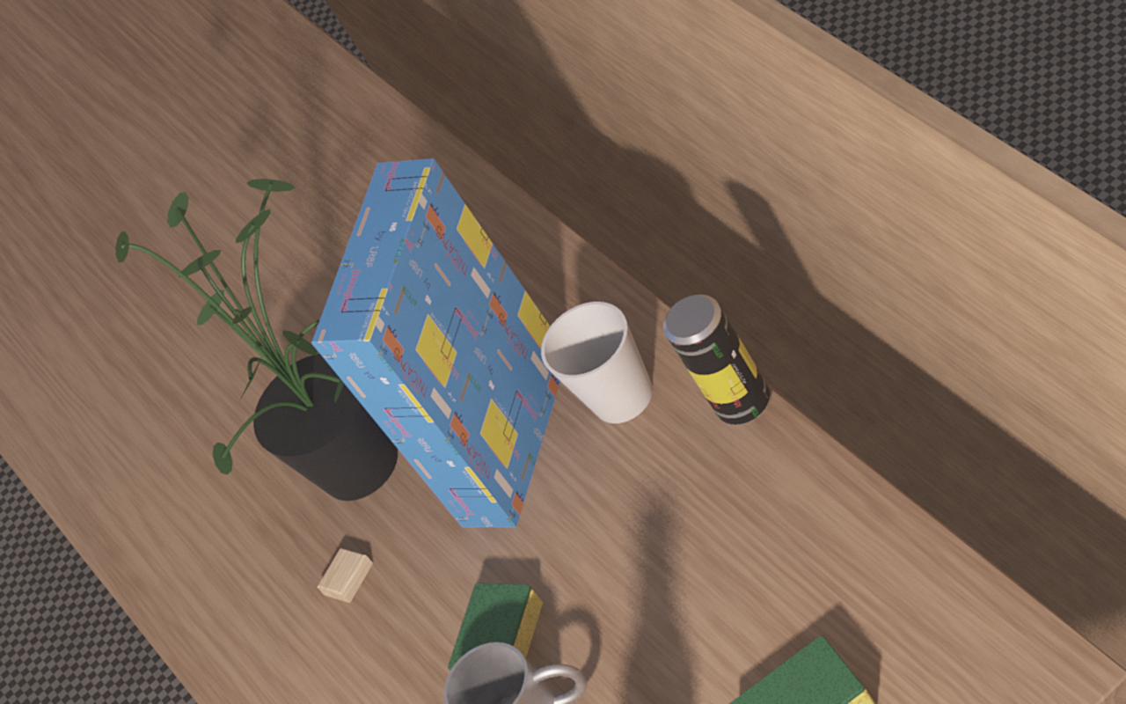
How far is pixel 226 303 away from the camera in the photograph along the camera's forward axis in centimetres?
225.6

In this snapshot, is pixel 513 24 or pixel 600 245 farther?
pixel 600 245

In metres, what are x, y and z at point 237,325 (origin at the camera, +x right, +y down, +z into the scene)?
(-0.292, -0.024, 2.255)

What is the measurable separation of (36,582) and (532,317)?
152.1cm

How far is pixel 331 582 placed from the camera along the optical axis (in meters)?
2.326

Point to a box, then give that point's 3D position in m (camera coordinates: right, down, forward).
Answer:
[441,344], at (-0.106, -0.006, 2.188)

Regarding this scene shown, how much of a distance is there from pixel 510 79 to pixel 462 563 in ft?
2.647

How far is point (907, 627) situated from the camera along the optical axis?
2063mm

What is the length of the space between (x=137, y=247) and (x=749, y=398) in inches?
21.65

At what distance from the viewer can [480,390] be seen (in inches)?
88.43

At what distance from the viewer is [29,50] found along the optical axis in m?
3.057

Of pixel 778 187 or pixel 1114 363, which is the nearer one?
pixel 1114 363

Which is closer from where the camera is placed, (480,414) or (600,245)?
(480,414)

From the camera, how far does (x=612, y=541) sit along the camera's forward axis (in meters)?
2.242

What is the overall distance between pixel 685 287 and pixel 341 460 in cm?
76.4

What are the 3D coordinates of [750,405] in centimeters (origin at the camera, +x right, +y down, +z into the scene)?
(16.7, 4.7, 223.8)

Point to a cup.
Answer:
[598,361]

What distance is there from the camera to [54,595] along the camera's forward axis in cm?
358.9

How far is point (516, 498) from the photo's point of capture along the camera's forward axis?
229.8 centimetres
